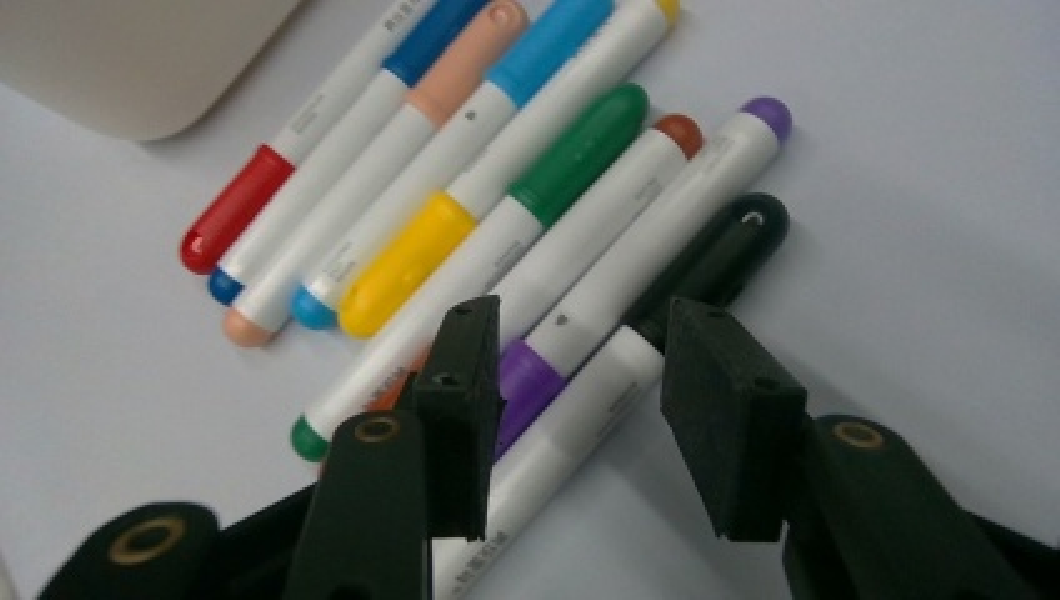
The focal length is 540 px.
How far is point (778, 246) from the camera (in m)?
0.131
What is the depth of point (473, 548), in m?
0.123
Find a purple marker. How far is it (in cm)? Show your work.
Position in the image: (543, 358)
Edges: (507, 399), (778, 102)
Size in pixels = sqrt((778 - 507)**2 + (399 - 102)**2) = 402 px
Actual size ~ 10.1 cm
Distance = focal length * actual size / size in pixels = 540 * 10.1 / 402 = 13.6 cm
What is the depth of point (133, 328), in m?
0.185
